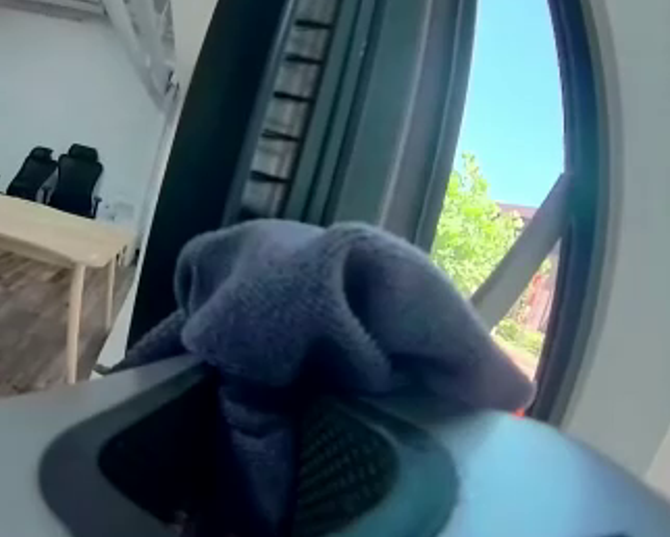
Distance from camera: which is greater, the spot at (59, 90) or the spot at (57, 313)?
the spot at (59, 90)

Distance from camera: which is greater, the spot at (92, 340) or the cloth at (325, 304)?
the spot at (92, 340)

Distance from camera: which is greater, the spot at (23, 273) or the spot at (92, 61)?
the spot at (92, 61)

